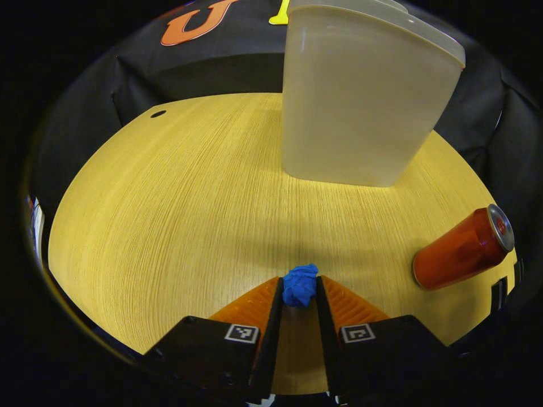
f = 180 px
Depth estimate for the spot at [228, 245], please. Tell me briefly.
Answer: Close to 0.192 m.
the white bin at [363, 96] vs the wooden table at [180, 203], which is further away
Tell me briefly.
Answer: The wooden table sits farther back.
Find the distance between the spot at [377, 286] and the camera. Tell me briefly.
Answer: Somewhere near 0.153 m.
Where along the depth axis is the spot at [160, 219], counting from the camera? Tell me briefly.
Answer: Roughly 0.213 m.
the depth at the spot at [172, 233]? Tell me briefly.
Answer: Depth: 0.200 m.
Camera distance of the spot at [378, 250]? Tell me briefly.
Answer: 0.180 m.
What's the depth of the spot at [216, 245] in this frame? Tell me briefly.
Answer: Somewhere near 0.192 m.
Would the spot at [373, 98] be more than 0.2 m from the camera in this shot?
Answer: No
